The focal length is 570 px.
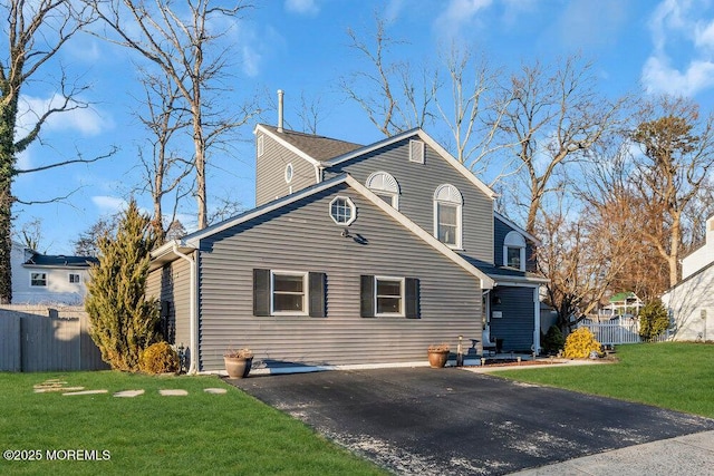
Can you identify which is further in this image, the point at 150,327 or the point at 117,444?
the point at 150,327

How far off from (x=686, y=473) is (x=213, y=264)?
9.30 meters

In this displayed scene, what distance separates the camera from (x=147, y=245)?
13836mm

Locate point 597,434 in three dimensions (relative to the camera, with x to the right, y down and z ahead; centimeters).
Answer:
(318, 260, 753)

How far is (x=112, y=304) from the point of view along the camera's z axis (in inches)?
514

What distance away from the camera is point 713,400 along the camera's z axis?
1005cm

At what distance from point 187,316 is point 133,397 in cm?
359

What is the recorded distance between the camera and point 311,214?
13.6 meters

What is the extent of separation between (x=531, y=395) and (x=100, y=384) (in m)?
8.05

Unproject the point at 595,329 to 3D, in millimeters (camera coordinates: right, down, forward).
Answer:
(9901, 3803, 23672)

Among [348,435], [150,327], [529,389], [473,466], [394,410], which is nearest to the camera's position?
[473,466]

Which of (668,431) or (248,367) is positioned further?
(248,367)

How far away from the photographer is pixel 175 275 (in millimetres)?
13766

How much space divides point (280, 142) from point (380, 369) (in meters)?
8.64

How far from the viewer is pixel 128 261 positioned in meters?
13.4

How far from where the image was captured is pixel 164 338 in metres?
14.6

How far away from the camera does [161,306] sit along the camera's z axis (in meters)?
15.1

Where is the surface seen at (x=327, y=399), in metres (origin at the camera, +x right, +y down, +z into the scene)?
(-0.50, 2.72, 9.58)

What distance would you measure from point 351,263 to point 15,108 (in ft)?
50.1

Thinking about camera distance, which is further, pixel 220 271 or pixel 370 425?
pixel 220 271

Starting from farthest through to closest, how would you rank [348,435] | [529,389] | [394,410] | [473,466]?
1. [529,389]
2. [394,410]
3. [348,435]
4. [473,466]

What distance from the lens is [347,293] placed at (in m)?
13.9

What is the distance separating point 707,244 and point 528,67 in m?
13.5
